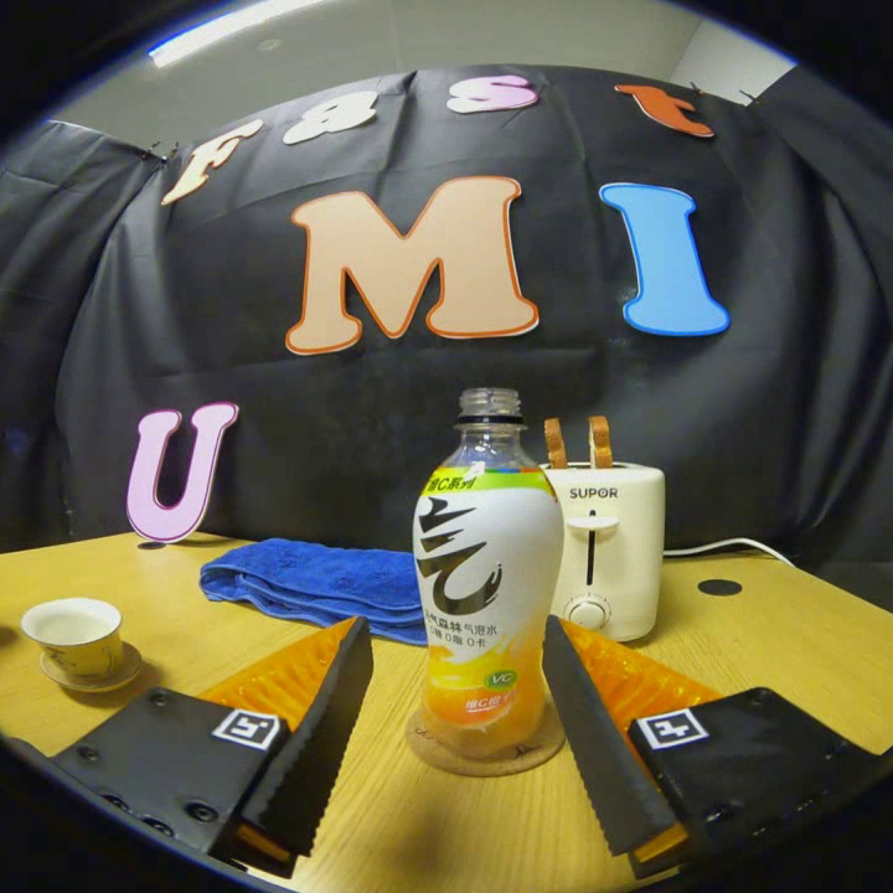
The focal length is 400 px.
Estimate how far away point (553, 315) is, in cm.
52.8
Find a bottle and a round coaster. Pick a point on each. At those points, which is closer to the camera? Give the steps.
Bottle: at (490, 522), depth ≈ 14.1 cm
Round coaster: at (528, 754), depth ≈ 16.5 cm
Depths: 14.1 < 16.5
Closer to the camera: bottle
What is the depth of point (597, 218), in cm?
50.3
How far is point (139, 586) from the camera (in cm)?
36.5
